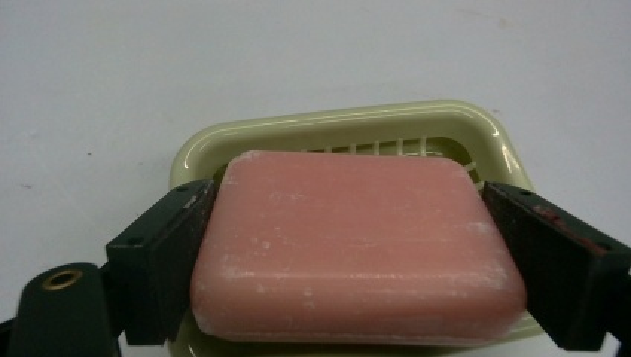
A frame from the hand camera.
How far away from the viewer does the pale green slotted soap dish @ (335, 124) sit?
~12.0 centimeters
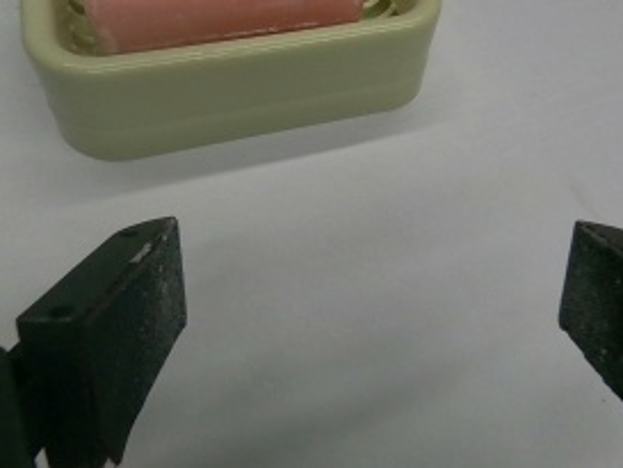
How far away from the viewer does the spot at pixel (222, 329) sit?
~12.9 centimeters
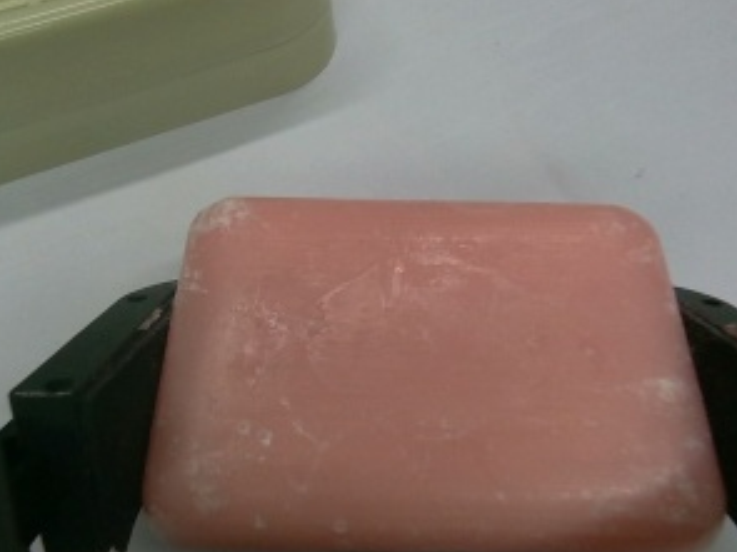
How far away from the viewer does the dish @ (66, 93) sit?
~11.0 centimeters
